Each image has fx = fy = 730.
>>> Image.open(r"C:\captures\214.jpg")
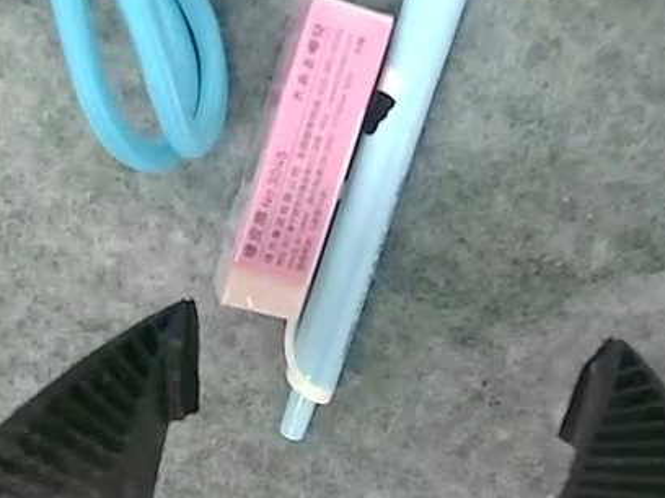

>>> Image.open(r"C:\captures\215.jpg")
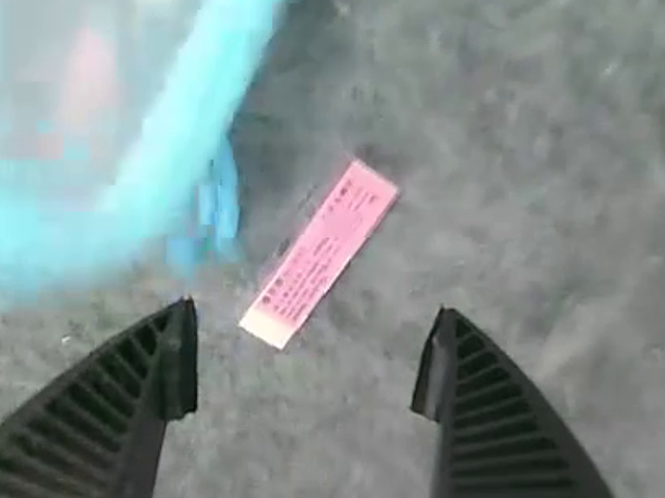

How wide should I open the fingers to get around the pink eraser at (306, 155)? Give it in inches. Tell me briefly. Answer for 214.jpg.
About 0.6 inches across.

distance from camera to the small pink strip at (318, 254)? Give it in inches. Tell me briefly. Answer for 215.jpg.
Roughly 8.2 inches.

